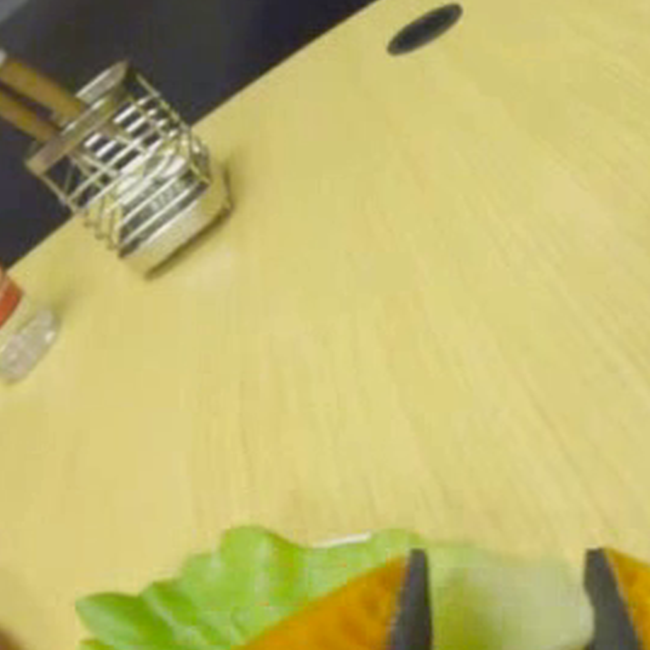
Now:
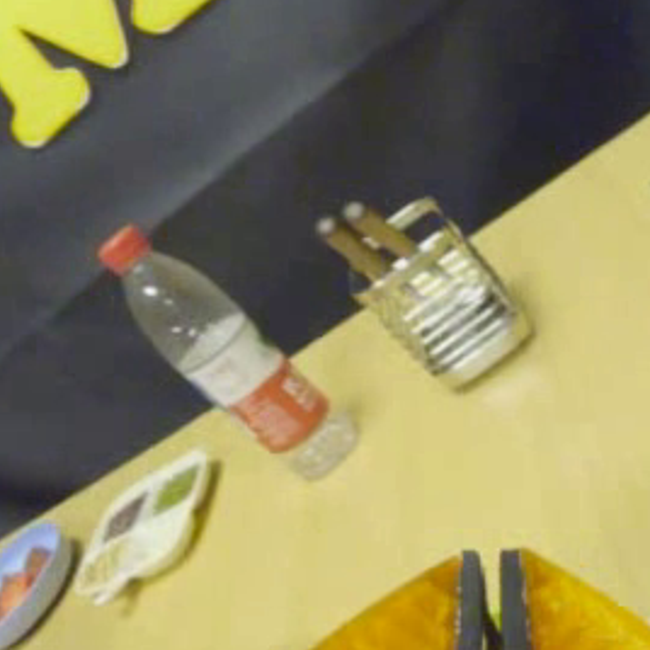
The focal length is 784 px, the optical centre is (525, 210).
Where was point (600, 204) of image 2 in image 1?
[327, 69]
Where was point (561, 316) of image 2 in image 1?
[265, 189]
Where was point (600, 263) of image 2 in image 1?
[314, 130]
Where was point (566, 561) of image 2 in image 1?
[205, 475]
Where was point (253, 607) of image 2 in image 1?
out of view
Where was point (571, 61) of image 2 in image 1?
out of view
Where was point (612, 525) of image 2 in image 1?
[256, 430]
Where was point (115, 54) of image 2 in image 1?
out of view
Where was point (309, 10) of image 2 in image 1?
out of view
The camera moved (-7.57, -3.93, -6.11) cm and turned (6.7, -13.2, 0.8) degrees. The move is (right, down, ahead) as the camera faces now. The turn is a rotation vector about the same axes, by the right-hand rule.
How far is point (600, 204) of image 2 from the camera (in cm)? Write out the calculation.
Match in image 1: (327, 69)
Lens distortion: too large to triangulate
Depth by eye ≈ 65.3 cm
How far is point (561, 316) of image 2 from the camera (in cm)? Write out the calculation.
Match in image 1: (265, 189)
Lens distortion: too large to triangulate
Depth by eye ≈ 53.1 cm
